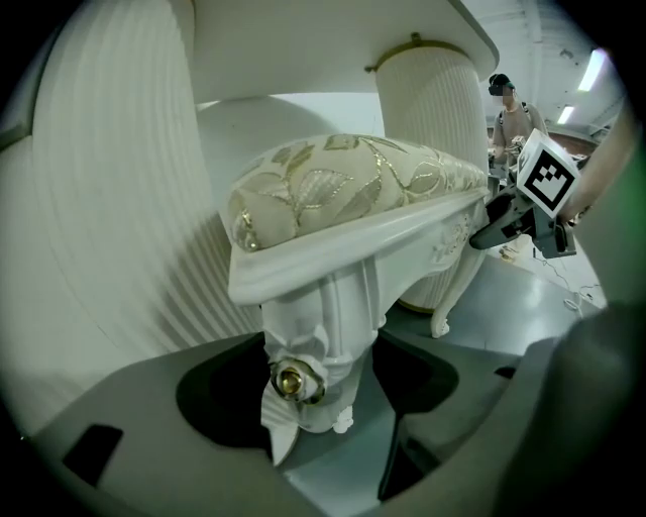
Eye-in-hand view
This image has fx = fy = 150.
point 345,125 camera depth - 50.1 centimeters
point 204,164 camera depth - 32.5 centimeters
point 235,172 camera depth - 37.9 centimeters
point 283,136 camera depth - 40.7 centimeters
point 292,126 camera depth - 40.6 centimeters
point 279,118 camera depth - 37.6 centimeters
